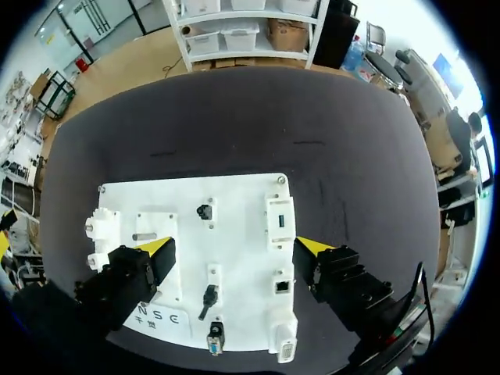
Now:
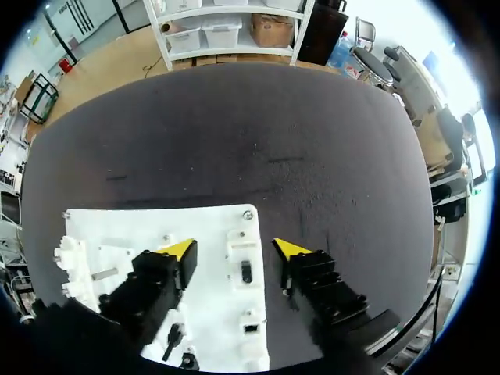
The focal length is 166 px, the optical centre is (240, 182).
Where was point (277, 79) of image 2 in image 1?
[299, 80]
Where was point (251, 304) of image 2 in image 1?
[282, 263]
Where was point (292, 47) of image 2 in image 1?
[307, 51]
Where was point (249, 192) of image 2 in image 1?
[279, 166]
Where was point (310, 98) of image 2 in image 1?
[326, 96]
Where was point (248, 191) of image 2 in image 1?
[278, 164]
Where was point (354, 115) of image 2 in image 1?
[363, 111]
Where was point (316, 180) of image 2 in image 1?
[332, 160]
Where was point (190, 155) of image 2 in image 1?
[231, 136]
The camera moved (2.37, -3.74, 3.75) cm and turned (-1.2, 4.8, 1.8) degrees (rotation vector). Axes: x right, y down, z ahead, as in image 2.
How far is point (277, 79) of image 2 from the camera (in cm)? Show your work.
In image 1: (299, 80)
Lens distortion: too large to triangulate
Depth by eye ≈ 21.5 cm
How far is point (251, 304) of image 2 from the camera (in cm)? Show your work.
In image 1: (282, 263)
Lens distortion: too large to triangulate
Depth by eye ≈ 13.9 cm
